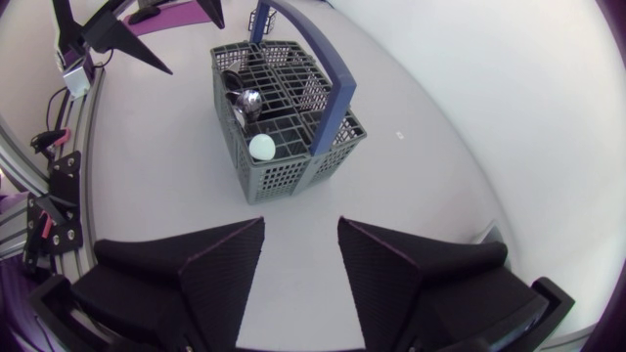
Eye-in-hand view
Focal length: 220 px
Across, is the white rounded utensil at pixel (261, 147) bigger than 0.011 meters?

yes

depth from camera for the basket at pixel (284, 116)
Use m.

0.245 meters

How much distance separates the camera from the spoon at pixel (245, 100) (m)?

0.211 meters

